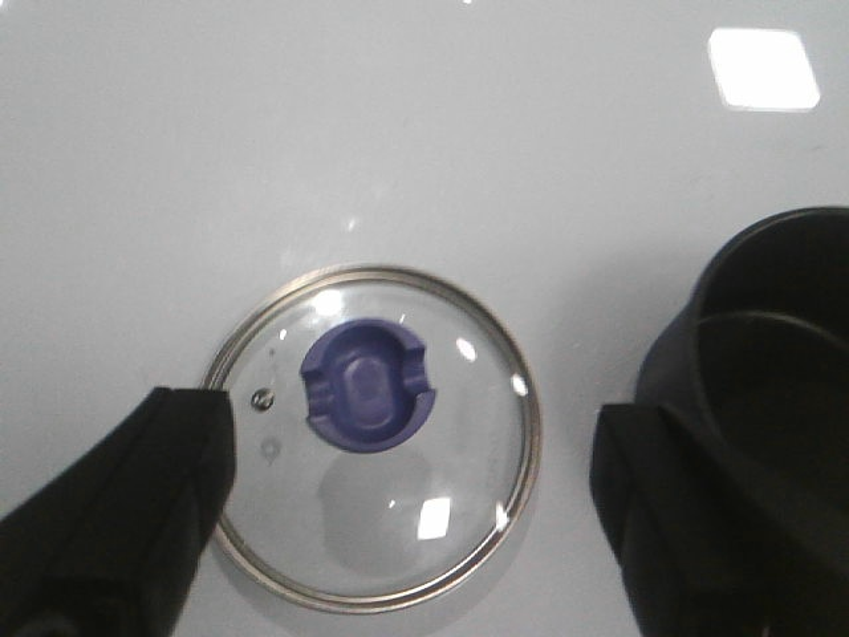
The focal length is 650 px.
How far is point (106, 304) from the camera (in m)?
0.349
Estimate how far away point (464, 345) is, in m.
0.353
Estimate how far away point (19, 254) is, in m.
0.359
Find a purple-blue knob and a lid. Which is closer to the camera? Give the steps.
Purple-blue knob: pixel (364, 392), depth ≈ 27.7 cm
Lid: pixel (378, 504), depth ≈ 31.0 cm
Compare the depths: 27.7 < 31.0
Closer to the camera: purple-blue knob
